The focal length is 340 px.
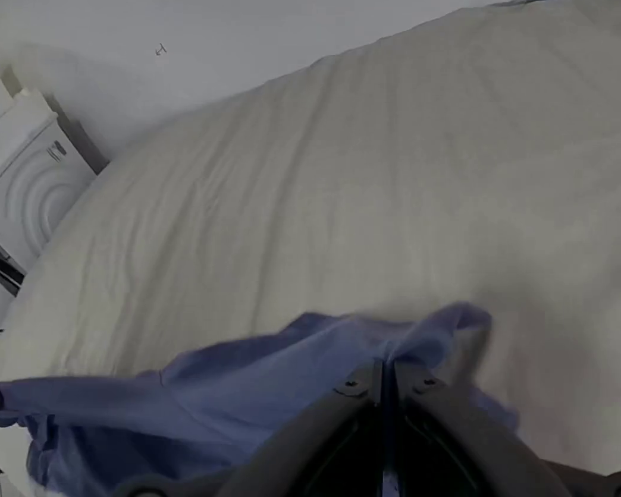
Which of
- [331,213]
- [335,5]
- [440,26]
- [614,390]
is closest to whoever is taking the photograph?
[614,390]

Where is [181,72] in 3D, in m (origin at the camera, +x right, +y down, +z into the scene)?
(-0.499, -0.607, 1.079)

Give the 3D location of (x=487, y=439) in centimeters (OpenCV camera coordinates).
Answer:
(3.4, 4.2, 5.8)

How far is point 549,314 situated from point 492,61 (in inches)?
18.32

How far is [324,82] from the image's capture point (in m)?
0.70

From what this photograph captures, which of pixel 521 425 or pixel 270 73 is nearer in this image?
pixel 521 425

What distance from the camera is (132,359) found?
0.39 m

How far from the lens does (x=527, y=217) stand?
0.838 ft

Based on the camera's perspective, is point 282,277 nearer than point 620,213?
No

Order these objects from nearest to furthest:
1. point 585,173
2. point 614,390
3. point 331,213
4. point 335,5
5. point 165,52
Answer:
1. point 614,390
2. point 585,173
3. point 331,213
4. point 335,5
5. point 165,52

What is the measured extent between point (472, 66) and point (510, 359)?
490 millimetres

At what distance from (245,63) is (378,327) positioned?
1048 millimetres

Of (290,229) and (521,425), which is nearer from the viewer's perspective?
(521,425)

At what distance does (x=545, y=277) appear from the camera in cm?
21.7

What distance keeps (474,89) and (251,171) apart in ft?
1.22

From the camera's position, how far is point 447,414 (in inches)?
2.75

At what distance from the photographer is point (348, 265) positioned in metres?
0.32

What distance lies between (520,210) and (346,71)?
1.900 feet

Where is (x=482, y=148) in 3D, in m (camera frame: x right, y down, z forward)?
(0.190, -0.112, 0.333)

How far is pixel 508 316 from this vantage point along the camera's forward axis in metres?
0.22

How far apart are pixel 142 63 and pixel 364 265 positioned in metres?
1.24

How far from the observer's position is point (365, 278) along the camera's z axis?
304mm

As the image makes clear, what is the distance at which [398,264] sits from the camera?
29.6 centimetres
